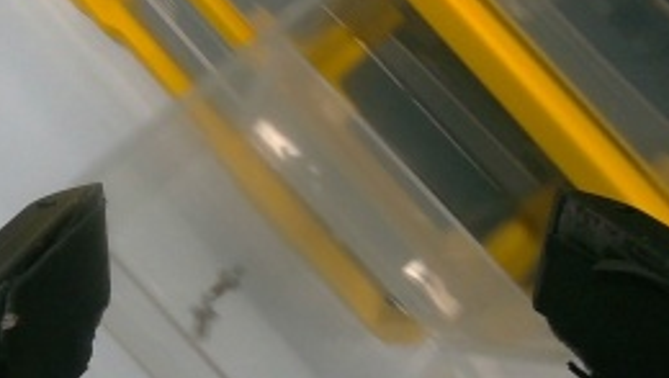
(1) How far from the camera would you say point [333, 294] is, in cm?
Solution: 33.7 centimetres
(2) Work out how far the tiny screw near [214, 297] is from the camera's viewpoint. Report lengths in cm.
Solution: 31.4 centimetres
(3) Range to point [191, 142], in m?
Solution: 0.330 metres
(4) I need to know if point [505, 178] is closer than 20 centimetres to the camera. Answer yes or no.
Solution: no
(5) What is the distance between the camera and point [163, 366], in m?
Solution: 0.280 metres
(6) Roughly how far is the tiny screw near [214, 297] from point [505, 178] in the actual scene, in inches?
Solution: 6.7 inches
